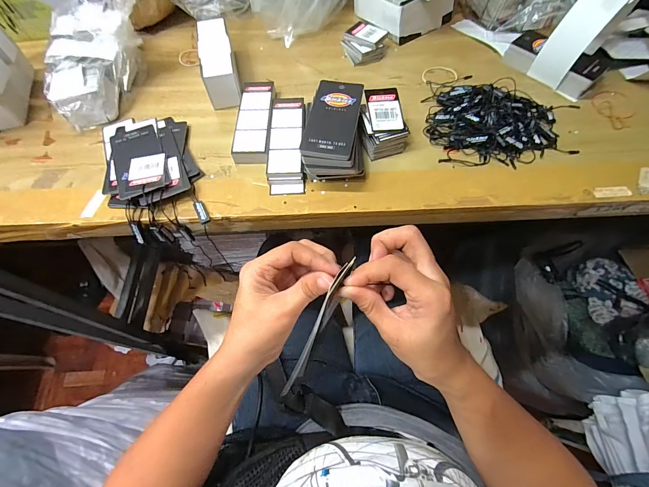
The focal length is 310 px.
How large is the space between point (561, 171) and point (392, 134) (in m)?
0.188

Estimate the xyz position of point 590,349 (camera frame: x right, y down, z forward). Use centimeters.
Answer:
(60.3, 24.1, 69.5)

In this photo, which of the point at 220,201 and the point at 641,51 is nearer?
the point at 220,201

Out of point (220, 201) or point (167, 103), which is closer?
point (220, 201)

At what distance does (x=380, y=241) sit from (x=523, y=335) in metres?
0.734

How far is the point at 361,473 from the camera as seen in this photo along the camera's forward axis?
24.8cm

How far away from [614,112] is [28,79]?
2.452 ft

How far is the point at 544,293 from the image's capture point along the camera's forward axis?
729 millimetres

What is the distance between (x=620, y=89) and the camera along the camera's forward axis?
0.390 meters

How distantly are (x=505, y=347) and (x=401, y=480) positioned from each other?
732 millimetres

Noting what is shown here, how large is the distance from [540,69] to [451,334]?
38.6 cm

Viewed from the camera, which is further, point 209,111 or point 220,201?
point 209,111

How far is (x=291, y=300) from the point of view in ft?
0.723

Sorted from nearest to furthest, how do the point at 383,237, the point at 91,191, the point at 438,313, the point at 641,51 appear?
1. the point at 438,313
2. the point at 383,237
3. the point at 91,191
4. the point at 641,51

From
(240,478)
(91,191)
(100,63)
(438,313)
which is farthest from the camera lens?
(100,63)

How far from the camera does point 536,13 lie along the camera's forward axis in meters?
0.426

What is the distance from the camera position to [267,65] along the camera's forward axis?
0.433 m

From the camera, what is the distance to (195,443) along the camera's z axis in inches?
9.54

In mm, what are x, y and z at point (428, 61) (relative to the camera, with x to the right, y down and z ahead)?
(144, -253, 425)

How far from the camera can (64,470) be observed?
13.44 inches

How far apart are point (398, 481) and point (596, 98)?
1.600 feet

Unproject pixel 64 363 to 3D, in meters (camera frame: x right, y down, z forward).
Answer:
(-0.922, 0.426, 1.090)

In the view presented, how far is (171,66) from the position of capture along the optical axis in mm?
430
